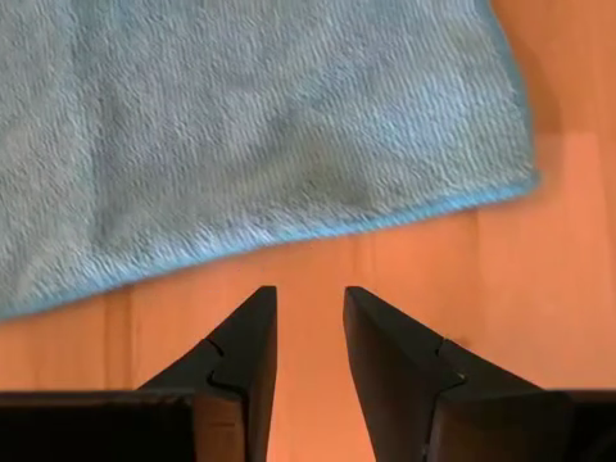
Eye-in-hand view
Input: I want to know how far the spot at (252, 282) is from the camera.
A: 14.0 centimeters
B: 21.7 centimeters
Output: A
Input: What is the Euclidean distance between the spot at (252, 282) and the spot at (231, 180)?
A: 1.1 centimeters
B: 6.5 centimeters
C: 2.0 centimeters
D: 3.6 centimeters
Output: D
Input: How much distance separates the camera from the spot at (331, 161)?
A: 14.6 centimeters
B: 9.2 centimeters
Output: A
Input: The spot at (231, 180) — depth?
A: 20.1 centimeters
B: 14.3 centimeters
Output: B
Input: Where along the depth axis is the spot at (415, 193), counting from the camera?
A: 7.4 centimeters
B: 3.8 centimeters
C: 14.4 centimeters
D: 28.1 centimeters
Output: C
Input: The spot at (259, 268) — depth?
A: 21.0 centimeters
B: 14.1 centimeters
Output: B
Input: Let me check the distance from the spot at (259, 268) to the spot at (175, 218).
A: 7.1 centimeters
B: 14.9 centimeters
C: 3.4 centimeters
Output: C
